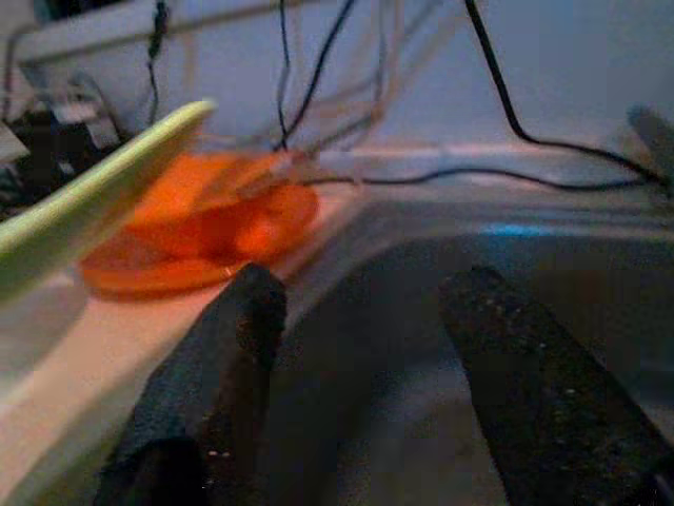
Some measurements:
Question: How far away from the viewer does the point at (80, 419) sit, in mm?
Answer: That's 209 mm.

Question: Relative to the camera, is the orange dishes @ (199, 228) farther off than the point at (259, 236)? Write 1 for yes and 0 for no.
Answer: 0

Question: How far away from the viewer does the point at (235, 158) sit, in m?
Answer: Estimated at 0.434 m.

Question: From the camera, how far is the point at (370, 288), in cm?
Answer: About 33.3 cm from the camera.

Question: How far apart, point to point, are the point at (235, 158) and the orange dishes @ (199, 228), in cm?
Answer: 14.1 cm or so.

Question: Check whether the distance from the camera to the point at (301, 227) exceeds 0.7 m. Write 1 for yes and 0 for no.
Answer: 0

